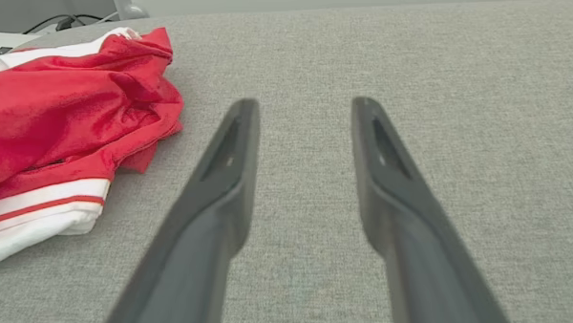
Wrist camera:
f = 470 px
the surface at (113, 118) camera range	28.1 centimeters.
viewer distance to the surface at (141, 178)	30.0 centimeters.
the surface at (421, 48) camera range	36.9 centimeters.
